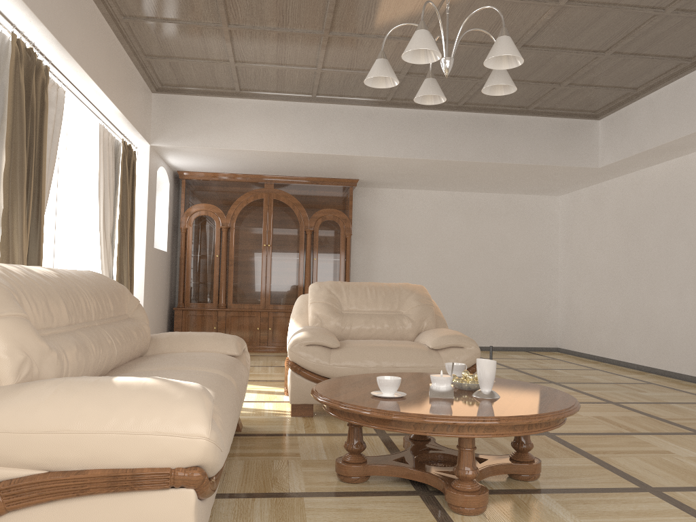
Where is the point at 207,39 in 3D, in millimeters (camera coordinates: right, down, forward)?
(-1177, -1860, 5053)

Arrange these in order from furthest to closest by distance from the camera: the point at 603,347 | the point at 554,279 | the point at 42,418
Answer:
1. the point at 554,279
2. the point at 603,347
3. the point at 42,418

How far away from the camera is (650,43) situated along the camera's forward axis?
16.1 ft

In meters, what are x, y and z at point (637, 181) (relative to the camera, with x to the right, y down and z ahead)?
(3.37, -0.92, 7.01)

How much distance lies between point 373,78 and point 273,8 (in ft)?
6.53

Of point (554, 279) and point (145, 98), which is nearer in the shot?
point (145, 98)

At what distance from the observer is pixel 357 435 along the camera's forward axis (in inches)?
103

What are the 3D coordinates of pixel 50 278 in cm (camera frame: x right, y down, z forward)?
(-115, 7, 234)

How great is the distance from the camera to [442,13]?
14.5 ft

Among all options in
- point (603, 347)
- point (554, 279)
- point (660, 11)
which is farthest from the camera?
point (554, 279)

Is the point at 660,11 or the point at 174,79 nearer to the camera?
the point at 660,11

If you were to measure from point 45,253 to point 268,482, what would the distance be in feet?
14.9

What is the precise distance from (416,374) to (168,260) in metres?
5.17

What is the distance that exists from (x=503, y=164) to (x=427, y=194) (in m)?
1.99

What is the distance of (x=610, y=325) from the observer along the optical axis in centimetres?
749

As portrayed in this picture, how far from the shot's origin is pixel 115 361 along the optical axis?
2.61 metres

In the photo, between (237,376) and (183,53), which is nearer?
(237,376)

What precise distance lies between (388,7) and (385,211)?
439 cm

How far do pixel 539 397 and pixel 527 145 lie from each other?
4.81m

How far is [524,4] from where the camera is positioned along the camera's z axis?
4311mm

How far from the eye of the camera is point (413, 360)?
3.98 m

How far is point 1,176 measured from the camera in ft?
11.1

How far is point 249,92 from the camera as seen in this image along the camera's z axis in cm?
636
